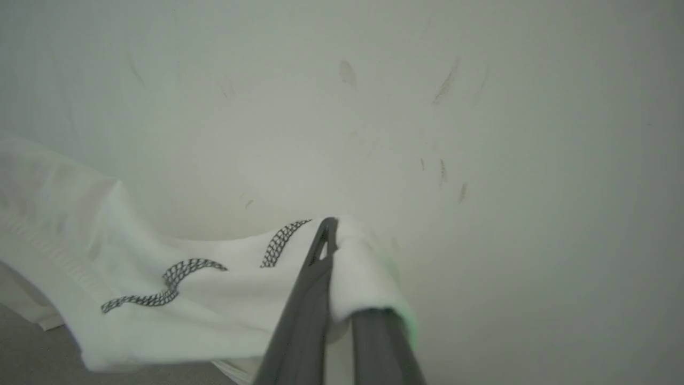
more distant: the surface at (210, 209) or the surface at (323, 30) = the surface at (210, 209)
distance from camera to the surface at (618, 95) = 137 mm
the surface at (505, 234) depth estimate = 189 mm
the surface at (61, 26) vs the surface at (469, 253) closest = the surface at (469, 253)
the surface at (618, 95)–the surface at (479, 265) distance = 138 mm
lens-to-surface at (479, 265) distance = 206 mm
